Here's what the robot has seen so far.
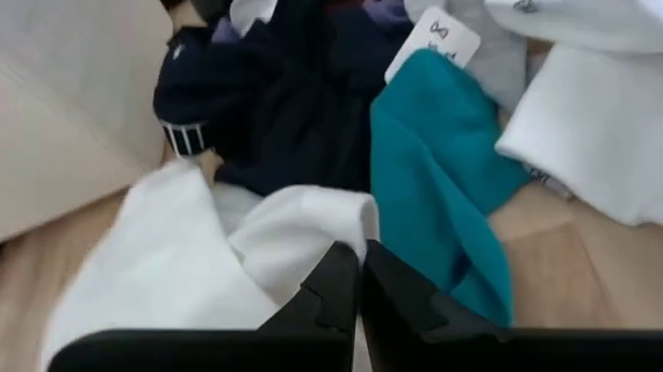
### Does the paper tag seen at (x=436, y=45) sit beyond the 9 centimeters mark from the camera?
yes

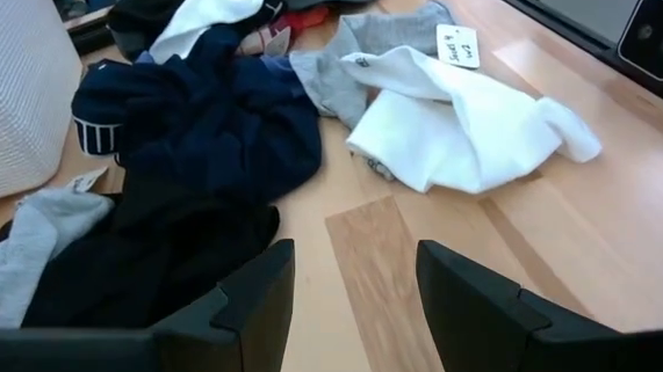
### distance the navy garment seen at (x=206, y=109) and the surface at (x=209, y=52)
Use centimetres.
7.1 centimeters

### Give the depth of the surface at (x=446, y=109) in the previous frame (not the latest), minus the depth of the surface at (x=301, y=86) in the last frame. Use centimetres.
-11.6 centimeters

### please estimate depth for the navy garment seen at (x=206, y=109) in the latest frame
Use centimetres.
26.7 centimeters

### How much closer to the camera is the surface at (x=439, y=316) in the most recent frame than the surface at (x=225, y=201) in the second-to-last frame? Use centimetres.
12.4 centimeters

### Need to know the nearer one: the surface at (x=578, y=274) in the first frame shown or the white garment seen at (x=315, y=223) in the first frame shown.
the white garment seen at (x=315, y=223) in the first frame shown

